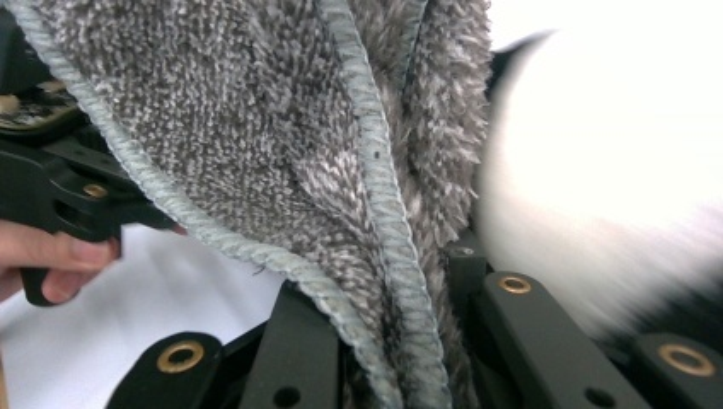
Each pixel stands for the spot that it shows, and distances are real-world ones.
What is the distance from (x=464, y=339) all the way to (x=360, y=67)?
0.060m

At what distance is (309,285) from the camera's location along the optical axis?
0.229ft

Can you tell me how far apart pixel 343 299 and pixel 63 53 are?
80mm

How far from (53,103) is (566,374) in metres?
0.182

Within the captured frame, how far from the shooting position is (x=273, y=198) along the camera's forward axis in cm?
8.4

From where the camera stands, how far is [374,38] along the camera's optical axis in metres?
0.074

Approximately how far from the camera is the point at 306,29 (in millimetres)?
73

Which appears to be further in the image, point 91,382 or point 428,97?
point 91,382

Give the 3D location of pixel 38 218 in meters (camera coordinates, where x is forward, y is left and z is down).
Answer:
(0.131, 0.115, 0.005)

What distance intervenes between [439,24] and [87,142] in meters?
0.140

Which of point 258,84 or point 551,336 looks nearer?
point 551,336

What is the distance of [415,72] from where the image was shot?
0.081m

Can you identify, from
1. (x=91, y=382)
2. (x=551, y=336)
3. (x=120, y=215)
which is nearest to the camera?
(x=551, y=336)

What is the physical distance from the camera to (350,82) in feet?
0.244

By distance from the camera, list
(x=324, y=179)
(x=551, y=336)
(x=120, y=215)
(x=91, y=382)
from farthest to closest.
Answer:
1. (x=91, y=382)
2. (x=120, y=215)
3. (x=324, y=179)
4. (x=551, y=336)

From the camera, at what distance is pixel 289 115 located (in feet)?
0.261

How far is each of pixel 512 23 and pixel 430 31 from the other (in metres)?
0.248

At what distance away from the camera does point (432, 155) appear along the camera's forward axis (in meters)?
0.082

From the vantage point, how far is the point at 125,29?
0.259 ft

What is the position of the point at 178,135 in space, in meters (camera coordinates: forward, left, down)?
(0.083, 0.041, -0.016)

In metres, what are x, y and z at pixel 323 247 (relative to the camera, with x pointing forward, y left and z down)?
(0.076, 0.007, 0.009)

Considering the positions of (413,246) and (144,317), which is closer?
(413,246)
